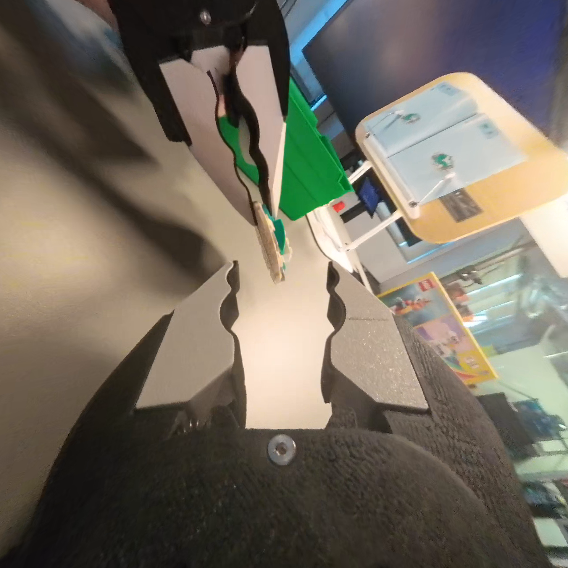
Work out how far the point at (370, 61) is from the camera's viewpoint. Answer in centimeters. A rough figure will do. 111 centimeters
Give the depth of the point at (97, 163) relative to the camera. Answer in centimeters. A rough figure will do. 15 centimeters
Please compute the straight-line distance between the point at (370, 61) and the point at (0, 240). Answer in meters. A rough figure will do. 1.52 meters
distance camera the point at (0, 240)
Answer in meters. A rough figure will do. 0.10 meters
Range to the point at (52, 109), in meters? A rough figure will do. 0.14 meters
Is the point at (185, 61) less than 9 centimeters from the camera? no
